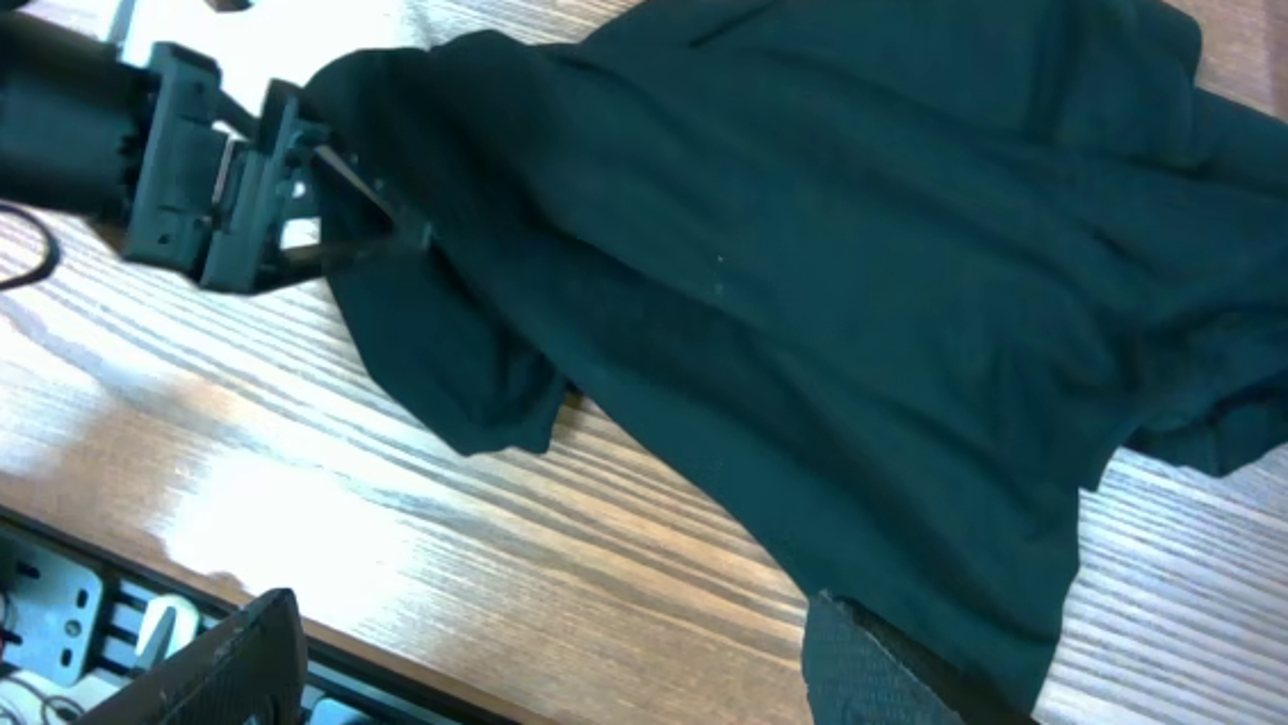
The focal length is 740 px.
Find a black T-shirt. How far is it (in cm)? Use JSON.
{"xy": [828, 222], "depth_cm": 30.6}
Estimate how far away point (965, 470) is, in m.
0.330
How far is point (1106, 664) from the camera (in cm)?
34.0
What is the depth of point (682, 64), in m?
0.322
